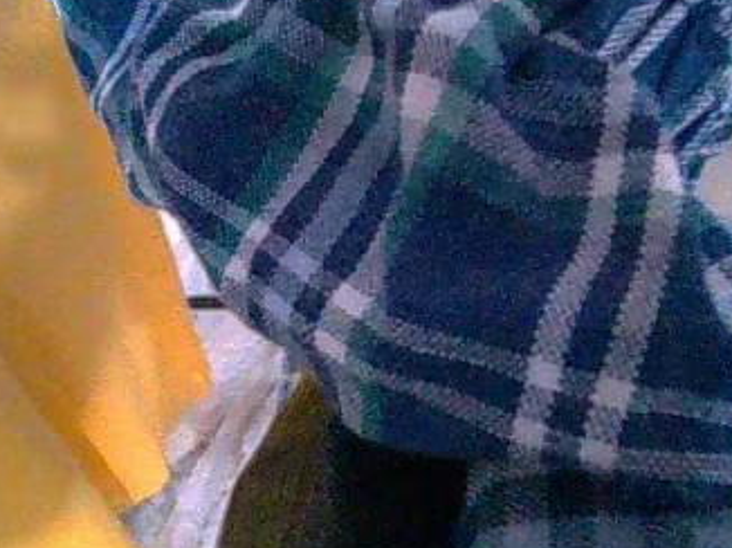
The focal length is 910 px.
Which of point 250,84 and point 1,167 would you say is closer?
point 250,84

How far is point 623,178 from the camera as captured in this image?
6.2cm

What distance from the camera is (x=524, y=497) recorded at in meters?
0.062

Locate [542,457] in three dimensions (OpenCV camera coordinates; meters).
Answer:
(0.012, 0.012, 0.061)

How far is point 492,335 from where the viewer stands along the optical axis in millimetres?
62

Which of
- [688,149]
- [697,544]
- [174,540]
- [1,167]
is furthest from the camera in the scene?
[174,540]

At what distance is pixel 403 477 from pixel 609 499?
0.015 metres

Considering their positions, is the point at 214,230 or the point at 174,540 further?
the point at 174,540

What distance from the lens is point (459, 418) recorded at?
0.205 feet

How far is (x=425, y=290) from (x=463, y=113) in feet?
0.042

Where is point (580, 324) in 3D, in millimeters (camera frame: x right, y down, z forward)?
(14, 3, 61)

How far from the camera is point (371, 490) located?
0.065 meters

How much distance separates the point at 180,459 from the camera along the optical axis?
89.8 cm

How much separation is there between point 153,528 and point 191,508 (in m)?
0.039

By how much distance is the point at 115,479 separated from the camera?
61.0 centimetres

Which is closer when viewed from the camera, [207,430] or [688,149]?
[688,149]

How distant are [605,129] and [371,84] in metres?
0.018

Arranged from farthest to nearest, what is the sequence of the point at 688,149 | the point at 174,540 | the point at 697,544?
the point at 174,540, the point at 688,149, the point at 697,544

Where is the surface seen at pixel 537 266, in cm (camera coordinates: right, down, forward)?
(1.2, -0.1, 6.2)

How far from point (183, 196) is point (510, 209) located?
0.029m

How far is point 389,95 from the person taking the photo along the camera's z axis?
0.226ft

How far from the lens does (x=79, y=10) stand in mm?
99

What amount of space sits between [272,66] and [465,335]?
2.9 cm
